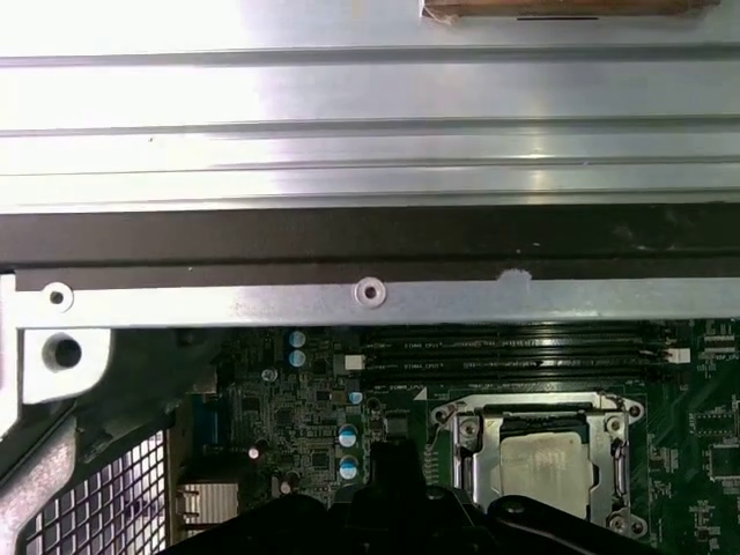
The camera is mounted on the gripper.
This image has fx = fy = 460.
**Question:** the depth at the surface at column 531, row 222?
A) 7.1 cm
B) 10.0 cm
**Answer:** A

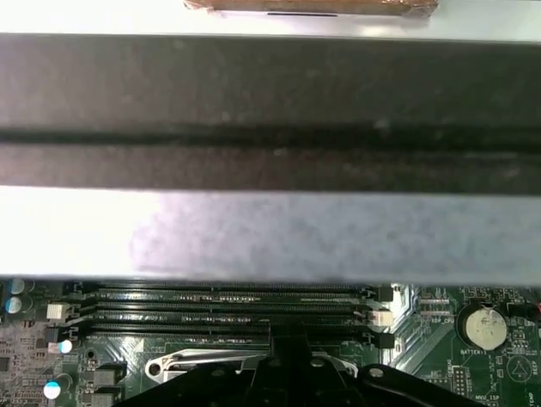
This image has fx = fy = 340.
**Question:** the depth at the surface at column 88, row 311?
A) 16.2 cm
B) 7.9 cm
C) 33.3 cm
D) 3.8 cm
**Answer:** A

